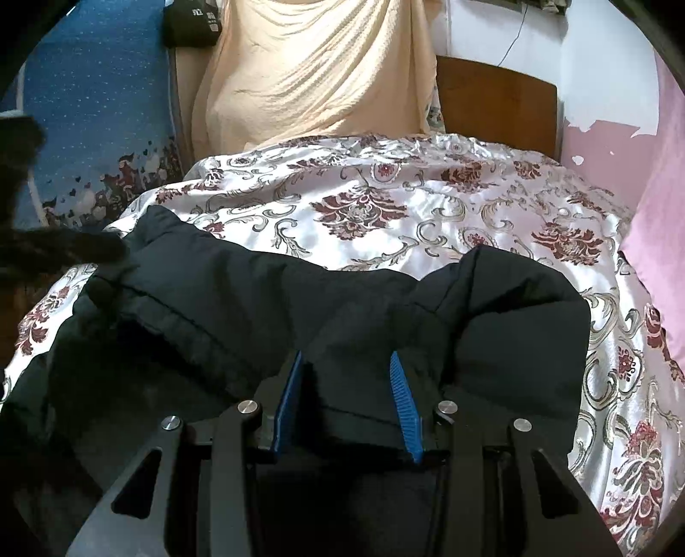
How far away from the viewer does pixel (301,117) sit in inches?
Answer: 36.2 inches.
Let me know whether the floral satin bedspread seen at (385,193) is farther from the camera than 40 inches. Reply YES or NO.
Answer: NO.
Depth reading at the wooden headboard seen at (492,103) in inches?
Answer: 38.1 inches.
